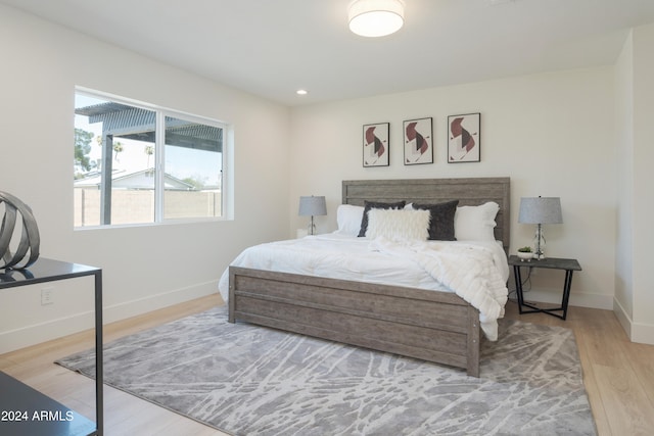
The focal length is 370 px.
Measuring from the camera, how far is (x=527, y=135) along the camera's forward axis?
3.90 metres

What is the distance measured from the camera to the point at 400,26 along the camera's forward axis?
96.3 inches

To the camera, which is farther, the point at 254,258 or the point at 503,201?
the point at 503,201

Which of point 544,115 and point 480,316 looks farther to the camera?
point 544,115

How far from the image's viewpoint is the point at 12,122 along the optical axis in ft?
8.54

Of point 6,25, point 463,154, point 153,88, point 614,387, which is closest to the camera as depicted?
point 614,387

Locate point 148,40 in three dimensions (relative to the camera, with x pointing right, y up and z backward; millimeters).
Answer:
(-1474, 1470, -3090)

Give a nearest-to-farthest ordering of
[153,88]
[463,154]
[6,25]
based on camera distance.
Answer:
1. [6,25]
2. [153,88]
3. [463,154]

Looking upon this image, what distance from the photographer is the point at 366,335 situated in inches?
101

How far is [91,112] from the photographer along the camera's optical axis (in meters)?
3.16

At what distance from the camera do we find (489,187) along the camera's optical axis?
4016 mm

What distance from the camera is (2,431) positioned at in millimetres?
1200

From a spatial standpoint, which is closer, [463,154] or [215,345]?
[215,345]

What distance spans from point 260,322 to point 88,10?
2589mm

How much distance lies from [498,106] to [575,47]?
36.6 inches

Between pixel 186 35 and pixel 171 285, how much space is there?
7.60ft

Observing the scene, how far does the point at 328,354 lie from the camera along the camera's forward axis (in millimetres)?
2531

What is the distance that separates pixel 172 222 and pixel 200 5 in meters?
2.08

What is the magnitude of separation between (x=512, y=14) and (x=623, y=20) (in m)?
0.85

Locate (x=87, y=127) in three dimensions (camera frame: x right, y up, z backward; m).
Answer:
(-2.01, 0.76, -3.14)

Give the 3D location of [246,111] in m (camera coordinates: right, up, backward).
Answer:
(-0.98, 1.30, -4.57)

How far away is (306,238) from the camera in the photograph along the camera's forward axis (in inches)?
146

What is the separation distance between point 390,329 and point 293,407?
86 centimetres
